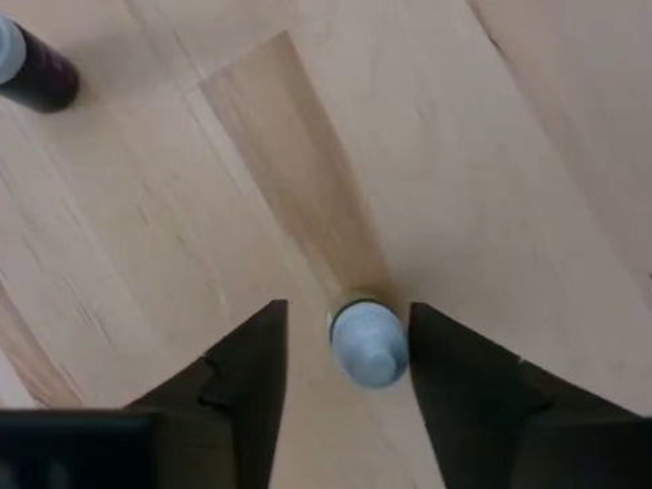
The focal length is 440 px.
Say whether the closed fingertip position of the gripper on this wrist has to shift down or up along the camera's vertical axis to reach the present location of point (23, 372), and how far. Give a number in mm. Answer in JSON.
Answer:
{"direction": "down", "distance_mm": 19}

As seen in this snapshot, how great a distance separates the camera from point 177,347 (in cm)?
13.2

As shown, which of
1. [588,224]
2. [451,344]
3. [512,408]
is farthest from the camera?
[588,224]

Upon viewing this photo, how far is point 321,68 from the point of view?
0.13m

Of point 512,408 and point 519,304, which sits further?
point 519,304

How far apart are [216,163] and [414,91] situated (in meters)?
0.06

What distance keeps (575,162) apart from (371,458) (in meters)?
0.11

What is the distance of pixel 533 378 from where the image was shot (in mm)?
68

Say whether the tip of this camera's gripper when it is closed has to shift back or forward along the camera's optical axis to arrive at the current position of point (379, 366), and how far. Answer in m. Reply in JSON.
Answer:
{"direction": "back", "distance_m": 0.018}

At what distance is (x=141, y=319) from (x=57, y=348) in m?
0.03

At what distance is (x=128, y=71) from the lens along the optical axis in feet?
0.43

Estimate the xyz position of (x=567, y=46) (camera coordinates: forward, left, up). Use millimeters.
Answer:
(130, -71, 58)

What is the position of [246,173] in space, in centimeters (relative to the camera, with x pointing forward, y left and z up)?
(13.1, 2.4, 2.1)

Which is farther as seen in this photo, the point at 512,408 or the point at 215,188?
the point at 215,188

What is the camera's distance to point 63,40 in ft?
0.43

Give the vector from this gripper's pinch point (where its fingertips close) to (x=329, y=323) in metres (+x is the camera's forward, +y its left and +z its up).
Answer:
(0.023, 0.007, -0.004)

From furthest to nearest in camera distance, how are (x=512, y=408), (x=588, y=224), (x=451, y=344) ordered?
(x=588, y=224) > (x=451, y=344) > (x=512, y=408)

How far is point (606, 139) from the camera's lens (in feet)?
0.43

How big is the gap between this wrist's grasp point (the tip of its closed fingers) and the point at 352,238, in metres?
0.03

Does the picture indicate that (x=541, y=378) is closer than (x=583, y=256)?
Yes

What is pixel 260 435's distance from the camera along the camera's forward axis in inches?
3.03

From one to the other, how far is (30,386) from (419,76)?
151 millimetres

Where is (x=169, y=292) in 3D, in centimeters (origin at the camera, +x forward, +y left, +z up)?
(13.2, 4.8, -1.5)

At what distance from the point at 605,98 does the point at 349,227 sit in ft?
0.27

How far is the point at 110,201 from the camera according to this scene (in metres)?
0.13

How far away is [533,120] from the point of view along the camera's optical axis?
0.13m

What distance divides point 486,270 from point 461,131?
0.04 m
